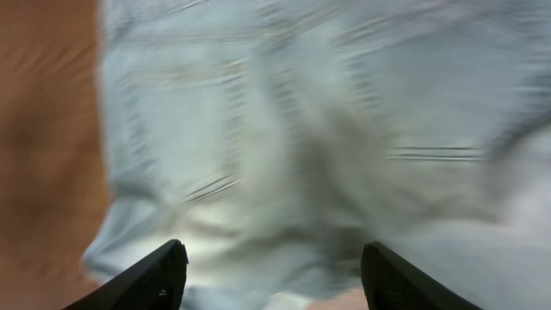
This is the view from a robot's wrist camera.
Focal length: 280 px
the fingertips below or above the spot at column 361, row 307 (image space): Above
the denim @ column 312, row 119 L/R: Right
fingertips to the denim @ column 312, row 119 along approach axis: 0.17 metres
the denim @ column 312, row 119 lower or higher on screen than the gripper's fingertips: Higher
